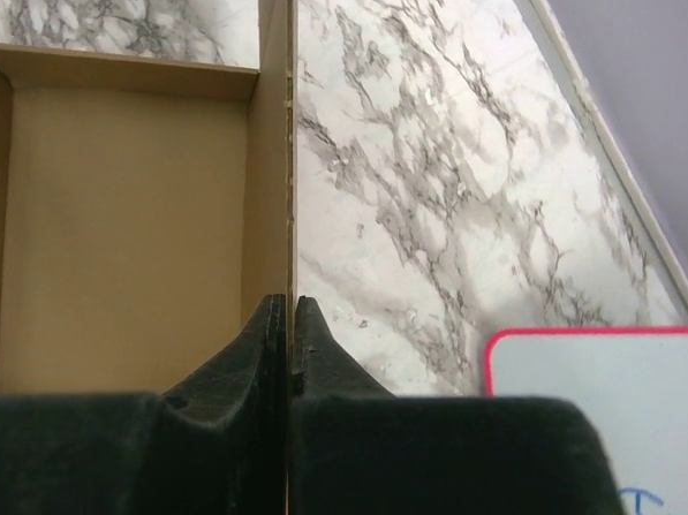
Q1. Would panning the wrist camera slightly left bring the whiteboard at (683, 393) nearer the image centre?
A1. no

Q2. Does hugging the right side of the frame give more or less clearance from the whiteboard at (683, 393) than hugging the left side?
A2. less

